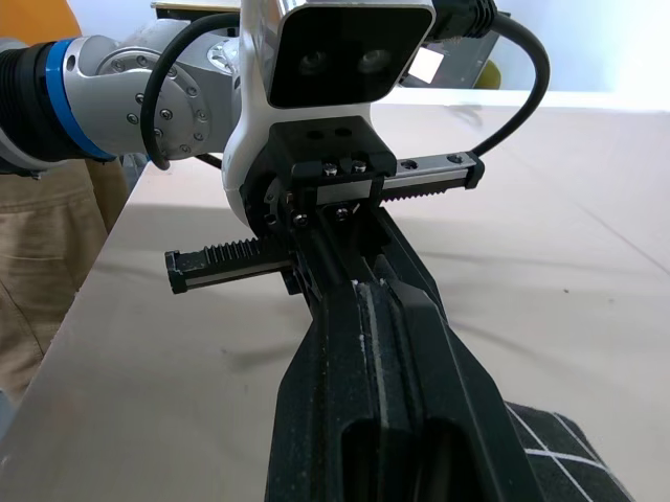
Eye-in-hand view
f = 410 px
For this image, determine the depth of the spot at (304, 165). Its depth is about 4.9 inches.
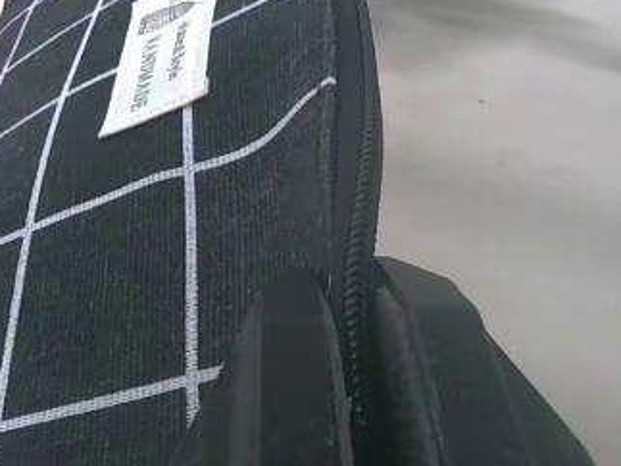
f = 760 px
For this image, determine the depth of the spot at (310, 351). Its depth is about 2.8 inches.
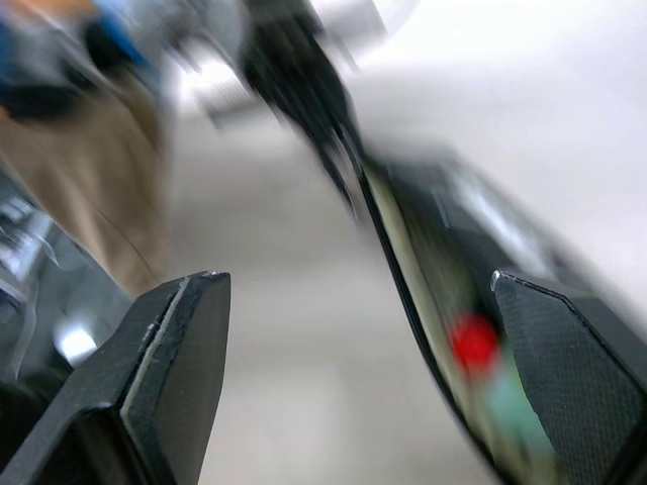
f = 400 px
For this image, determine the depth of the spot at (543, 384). Its depth is about 3.2 inches.
